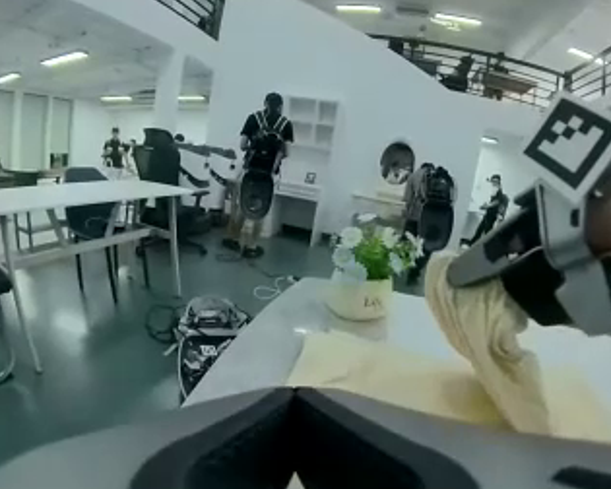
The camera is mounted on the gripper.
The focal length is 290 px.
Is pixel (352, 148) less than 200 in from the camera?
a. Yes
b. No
a

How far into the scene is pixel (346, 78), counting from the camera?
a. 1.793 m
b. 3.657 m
b

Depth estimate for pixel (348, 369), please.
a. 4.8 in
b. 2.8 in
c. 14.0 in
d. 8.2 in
c

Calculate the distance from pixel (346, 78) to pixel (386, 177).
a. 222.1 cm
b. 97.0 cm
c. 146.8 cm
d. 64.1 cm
c

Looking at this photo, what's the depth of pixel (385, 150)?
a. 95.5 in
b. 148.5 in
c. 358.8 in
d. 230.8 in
b

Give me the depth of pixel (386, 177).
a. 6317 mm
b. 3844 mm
b

